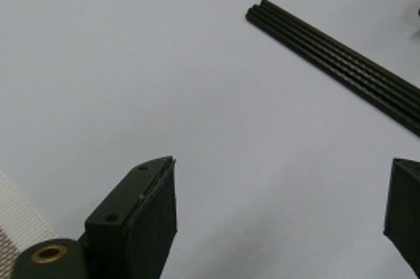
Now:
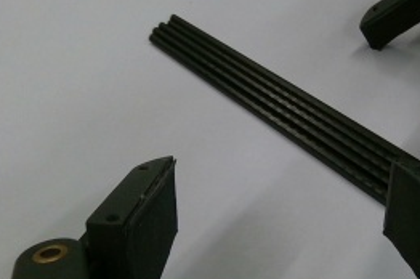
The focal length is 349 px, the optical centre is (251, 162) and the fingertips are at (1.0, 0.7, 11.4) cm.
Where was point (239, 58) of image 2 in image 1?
[318, 33]
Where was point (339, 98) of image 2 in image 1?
[399, 68]
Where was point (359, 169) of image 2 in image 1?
[417, 120]
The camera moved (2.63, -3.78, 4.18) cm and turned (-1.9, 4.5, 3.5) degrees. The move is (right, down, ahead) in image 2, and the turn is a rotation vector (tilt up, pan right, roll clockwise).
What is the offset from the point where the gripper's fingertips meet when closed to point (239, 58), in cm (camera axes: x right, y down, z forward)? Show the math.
Same point in image 1: (318, 33)
Lens distortion: small
Corrected for the turn = (318, 33) rotated by (1.9, -4.5, -3.5) degrees = (282, 18)
Shift in x = 282 - 239 = 43 px
Pixels from centre = 282 - 251 = 31 px
Depth = (focal length · move right - pixels from centre · move ahead) / shift = (349 · 2.63 - 31 · 4.18) / 43 = (917.87 - 129.58) / 43 = 788.29 / 43 = 18.3 cm
Right of the camera = (x - centre x) · depth / focal length = (239 - 251) · 18.3 / 349 = -0.6 cm
Down from the camera = (y - centre y) · depth / focal length = (58 - 162) · 18.3 / 349 = -5.5 cm
Offset = (right, down, depth) - fingertips = (-0.6, -5.5, 18.3) - (1.0, 0.7, 11.4) = (-1.6, -6.2, 6.9) cm
Between the fingers? no
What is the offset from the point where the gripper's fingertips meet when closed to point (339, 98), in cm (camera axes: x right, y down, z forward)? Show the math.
Same point in image 1: (399, 68)
Lens distortion: small
Corrected for the turn = (399, 68) rotated by (1.9, -4.5, -3.5) degrees = (363, 50)
Shift in y = 50 - 98 = -48 px
Pixels from centre = 50 - 162 = -112 px
Depth = (focal length · move down - pixels from centre · move ahead) / shift = (349 · (-3.78) - (-112) · 4.18) / (-48) = (-1319.22 - (-468.16)) / (-48) = -851.06 / (-48) = 17.7 cm
Right of the camera = (x - centre x) · depth / focal length = (339 - 251) · 17.7 / 349 = 4.5 cm
Down from the camera = (y - centre y) · depth / focal length = (98 - 162) · 17.7 / 349 = -3.2 cm
Offset = (right, down, depth) - fingertips = (4.5, -3.2, 17.7) - (1.0, 0.7, 11.4) = (3.5, -3.9, 6.3) cm
Between the fingers? no
